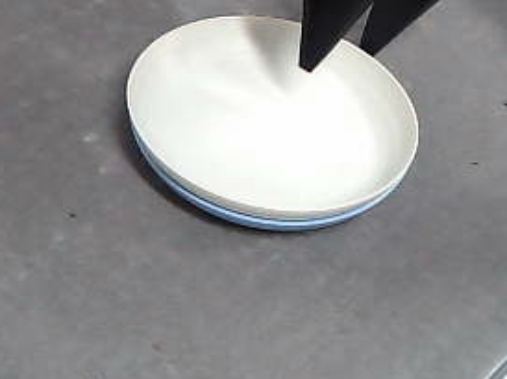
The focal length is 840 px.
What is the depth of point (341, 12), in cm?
56.2
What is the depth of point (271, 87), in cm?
61.9
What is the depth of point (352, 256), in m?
0.553
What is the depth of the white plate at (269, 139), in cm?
57.7
